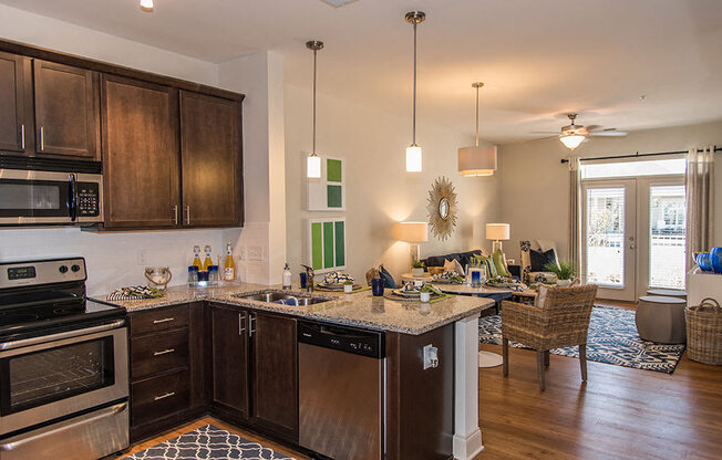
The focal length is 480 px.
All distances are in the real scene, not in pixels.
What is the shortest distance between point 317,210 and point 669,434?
3.55 meters

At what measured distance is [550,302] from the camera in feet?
13.3

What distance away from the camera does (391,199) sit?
6.41m

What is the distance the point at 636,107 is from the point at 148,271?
6.03m

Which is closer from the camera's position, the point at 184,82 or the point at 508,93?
the point at 184,82

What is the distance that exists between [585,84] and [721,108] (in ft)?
8.96

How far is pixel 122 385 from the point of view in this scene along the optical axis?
299cm

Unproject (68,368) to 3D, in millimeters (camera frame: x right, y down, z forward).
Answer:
(-1690, 802, 2771)

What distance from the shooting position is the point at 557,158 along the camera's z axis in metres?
8.71

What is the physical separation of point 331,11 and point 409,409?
8.17 ft

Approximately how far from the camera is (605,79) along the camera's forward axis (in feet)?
15.9

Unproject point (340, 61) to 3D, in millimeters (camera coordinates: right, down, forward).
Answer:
(-177, -1456, 4141)

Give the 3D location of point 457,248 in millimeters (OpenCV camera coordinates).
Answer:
(1622, 306, 8039)

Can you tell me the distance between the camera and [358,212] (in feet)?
19.0

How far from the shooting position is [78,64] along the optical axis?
121 inches

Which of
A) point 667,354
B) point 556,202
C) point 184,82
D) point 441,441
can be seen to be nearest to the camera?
point 441,441

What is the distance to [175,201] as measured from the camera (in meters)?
3.63

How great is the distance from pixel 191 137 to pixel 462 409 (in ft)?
9.10

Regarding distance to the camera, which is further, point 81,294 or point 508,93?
point 508,93

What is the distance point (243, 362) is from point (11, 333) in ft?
4.38

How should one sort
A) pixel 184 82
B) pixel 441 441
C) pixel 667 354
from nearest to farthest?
pixel 441 441
pixel 184 82
pixel 667 354

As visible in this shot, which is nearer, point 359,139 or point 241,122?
point 241,122

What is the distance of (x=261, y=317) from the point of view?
10.4 feet
